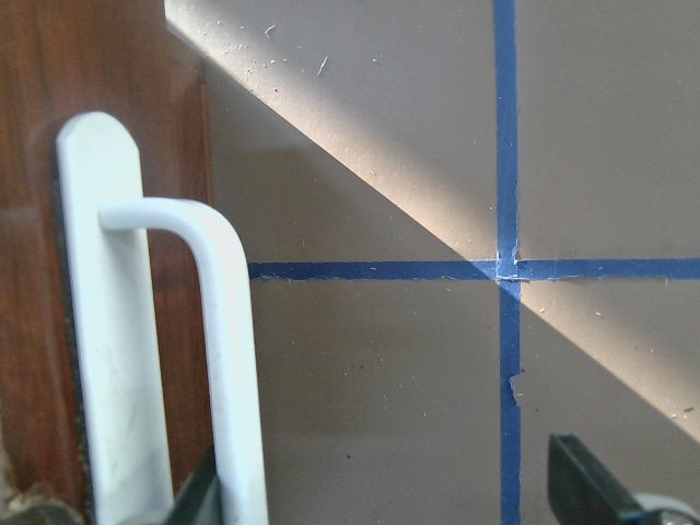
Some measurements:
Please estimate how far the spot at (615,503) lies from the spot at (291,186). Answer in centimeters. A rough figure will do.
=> Approximately 21 centimeters
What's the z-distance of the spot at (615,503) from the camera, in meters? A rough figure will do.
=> Approximately 0.11 meters
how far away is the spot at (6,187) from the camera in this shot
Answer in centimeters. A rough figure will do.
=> Approximately 11 centimeters
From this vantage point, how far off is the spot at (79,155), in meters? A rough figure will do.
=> Approximately 0.12 meters
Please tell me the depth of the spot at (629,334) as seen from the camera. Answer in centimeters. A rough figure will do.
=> Approximately 24 centimeters
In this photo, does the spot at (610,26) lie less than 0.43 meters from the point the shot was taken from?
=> Yes
